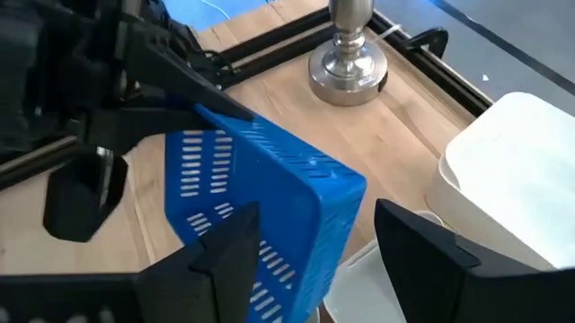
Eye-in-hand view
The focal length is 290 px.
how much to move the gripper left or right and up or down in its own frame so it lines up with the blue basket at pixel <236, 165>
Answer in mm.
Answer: left by 52; down by 24
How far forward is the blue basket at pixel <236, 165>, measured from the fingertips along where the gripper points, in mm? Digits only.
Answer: 111
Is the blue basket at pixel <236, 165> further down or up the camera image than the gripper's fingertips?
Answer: up
